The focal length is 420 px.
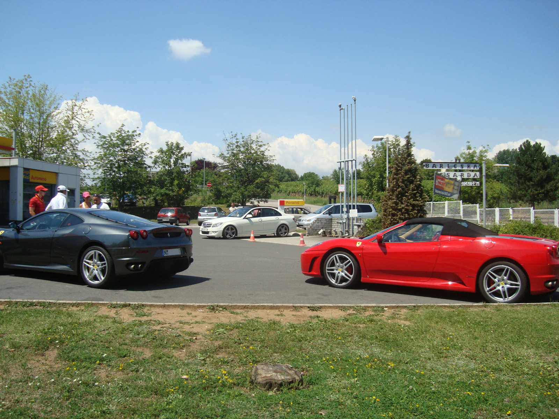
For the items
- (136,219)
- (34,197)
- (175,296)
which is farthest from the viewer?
(34,197)

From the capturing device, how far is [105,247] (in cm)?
687

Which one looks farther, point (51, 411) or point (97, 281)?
point (97, 281)

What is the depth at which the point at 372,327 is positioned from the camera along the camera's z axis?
15.5 ft

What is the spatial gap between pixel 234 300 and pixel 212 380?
295 centimetres

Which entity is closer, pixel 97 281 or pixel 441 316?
pixel 441 316

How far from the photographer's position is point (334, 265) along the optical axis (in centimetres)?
772

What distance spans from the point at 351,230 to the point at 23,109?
3257cm

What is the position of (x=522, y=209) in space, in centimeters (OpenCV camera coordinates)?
(1429, 1, 2484)

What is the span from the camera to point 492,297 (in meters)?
6.30

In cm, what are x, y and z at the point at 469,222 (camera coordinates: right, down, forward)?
(316, 21, 704)

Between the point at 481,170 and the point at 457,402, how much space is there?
152 feet

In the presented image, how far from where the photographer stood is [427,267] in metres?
6.80

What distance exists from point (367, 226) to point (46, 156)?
108 ft

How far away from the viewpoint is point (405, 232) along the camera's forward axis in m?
7.21

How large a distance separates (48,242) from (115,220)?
1.28 meters

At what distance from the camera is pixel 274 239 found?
2127 centimetres

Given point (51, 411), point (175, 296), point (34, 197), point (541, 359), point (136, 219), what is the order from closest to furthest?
1. point (51, 411)
2. point (541, 359)
3. point (175, 296)
4. point (136, 219)
5. point (34, 197)

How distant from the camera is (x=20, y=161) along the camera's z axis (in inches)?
937

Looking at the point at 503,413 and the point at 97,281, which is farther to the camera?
the point at 97,281

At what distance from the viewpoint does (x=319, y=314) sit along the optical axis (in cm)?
542

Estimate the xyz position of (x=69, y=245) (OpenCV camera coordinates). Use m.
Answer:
(-3.55, 0.61, 7.15)

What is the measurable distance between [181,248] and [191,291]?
1.01 meters
